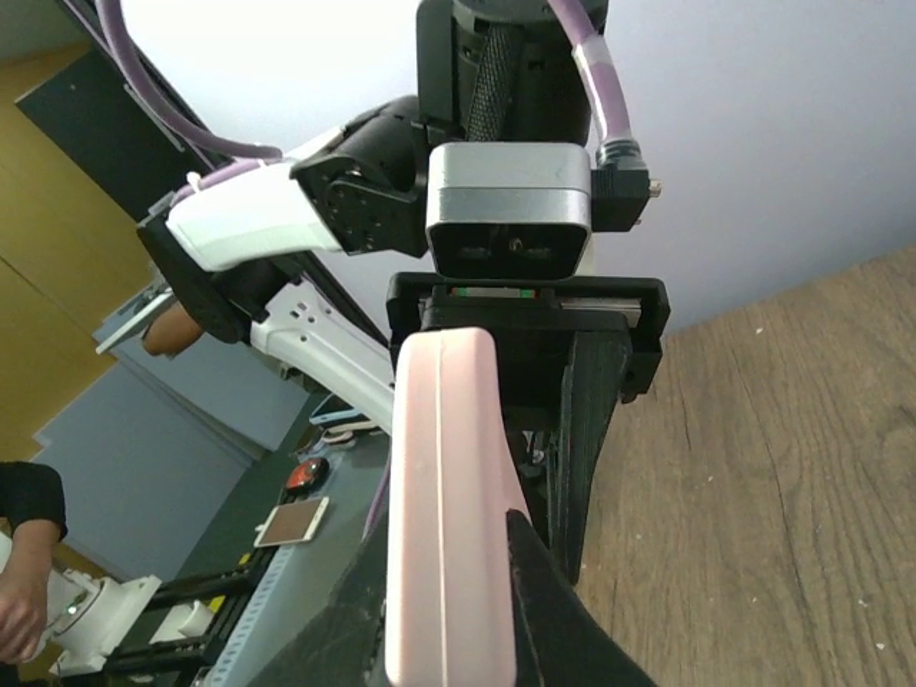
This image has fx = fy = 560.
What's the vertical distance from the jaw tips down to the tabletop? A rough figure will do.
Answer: About 33 cm.
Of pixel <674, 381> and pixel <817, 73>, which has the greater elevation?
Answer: Pixel <817, 73>.
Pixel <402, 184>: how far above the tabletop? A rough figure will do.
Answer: About 36 cm.
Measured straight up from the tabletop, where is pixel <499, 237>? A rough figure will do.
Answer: About 35 cm.
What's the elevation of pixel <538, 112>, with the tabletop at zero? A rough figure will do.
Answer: About 36 cm.
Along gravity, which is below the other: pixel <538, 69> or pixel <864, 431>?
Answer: Pixel <864, 431>.
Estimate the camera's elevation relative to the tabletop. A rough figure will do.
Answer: About 40 cm.
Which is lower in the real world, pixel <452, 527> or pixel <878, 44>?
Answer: Pixel <878, 44>.
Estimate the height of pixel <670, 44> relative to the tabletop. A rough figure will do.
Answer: About 28 cm.
